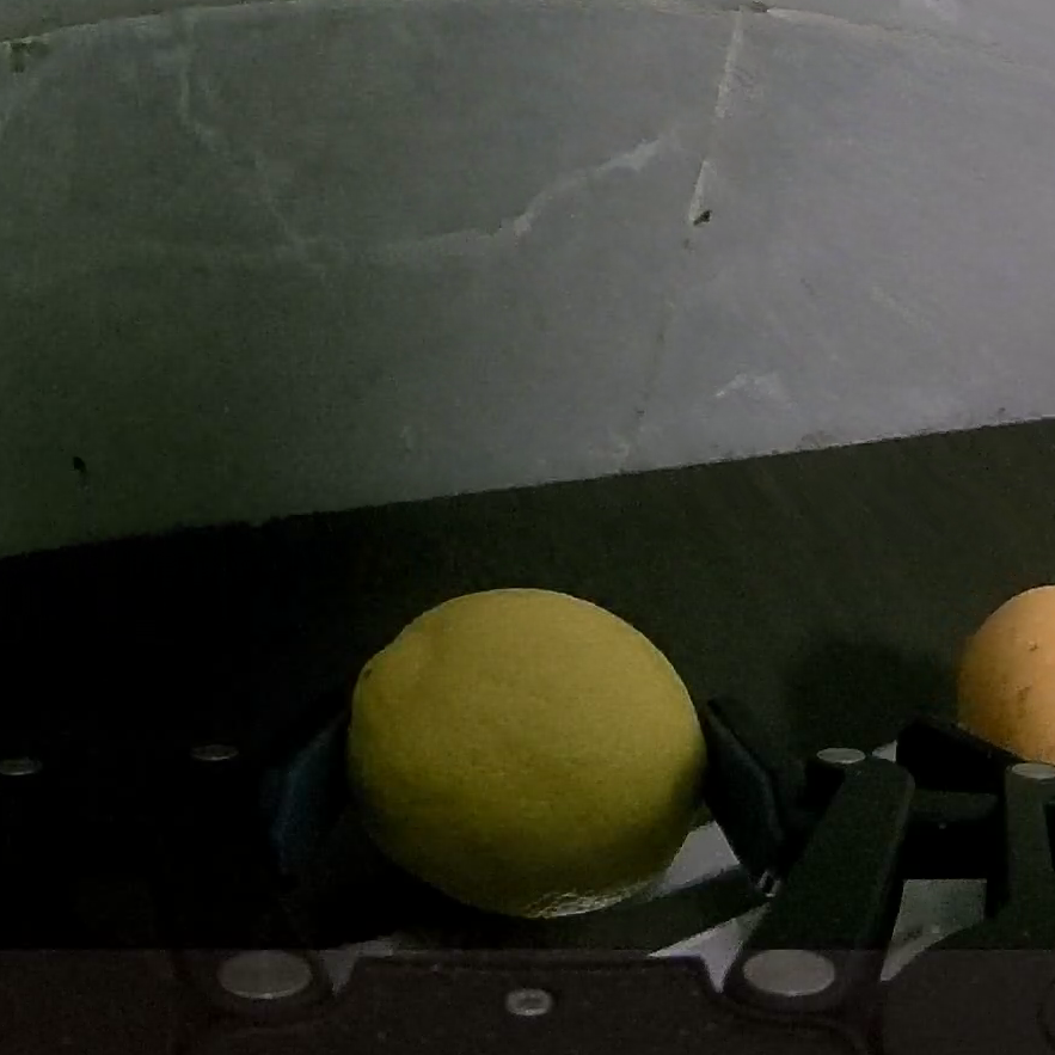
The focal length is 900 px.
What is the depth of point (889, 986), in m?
0.06
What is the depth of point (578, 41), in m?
0.20
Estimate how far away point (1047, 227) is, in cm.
29.2
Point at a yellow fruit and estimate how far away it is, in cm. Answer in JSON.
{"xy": [528, 743], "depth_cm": 11.1}
